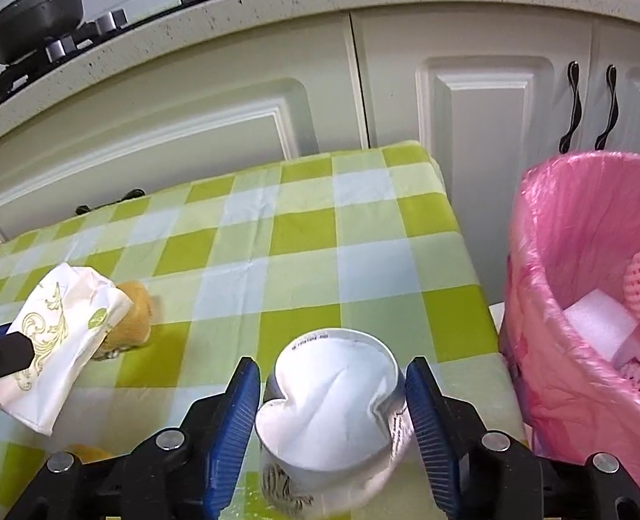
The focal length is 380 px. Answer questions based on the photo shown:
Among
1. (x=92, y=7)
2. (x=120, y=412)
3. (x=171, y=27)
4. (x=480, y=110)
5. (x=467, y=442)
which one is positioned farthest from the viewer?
(x=92, y=7)

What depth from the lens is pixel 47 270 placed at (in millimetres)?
381

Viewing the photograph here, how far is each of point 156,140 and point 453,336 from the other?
0.40 meters

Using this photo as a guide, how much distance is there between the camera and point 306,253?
305 millimetres

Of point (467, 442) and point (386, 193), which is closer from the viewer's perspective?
point (467, 442)

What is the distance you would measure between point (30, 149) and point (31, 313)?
1.364 feet

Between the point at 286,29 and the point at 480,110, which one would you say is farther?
the point at 480,110

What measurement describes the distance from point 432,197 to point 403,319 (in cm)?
13.8

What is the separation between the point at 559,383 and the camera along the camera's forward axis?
13.9 centimetres

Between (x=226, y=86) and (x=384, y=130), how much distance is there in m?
0.19

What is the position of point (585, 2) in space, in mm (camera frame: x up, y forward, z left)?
(282, 262, -279)

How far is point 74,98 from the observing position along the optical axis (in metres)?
0.37

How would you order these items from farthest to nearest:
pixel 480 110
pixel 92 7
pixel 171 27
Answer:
pixel 92 7, pixel 480 110, pixel 171 27

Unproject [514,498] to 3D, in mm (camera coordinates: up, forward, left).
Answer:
(-45, 55, -36)

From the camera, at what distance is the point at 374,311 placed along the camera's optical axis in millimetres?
250

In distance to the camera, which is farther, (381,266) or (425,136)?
(425,136)

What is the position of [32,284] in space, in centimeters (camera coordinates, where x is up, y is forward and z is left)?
(-2.6, 36.8, 35.2)

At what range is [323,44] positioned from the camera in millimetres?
353

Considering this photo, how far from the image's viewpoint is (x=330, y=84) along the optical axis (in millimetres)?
385

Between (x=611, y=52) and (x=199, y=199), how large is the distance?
54.0 cm

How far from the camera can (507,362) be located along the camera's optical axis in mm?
203

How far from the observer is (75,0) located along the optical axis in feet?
1.68

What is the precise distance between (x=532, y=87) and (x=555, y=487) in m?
0.45
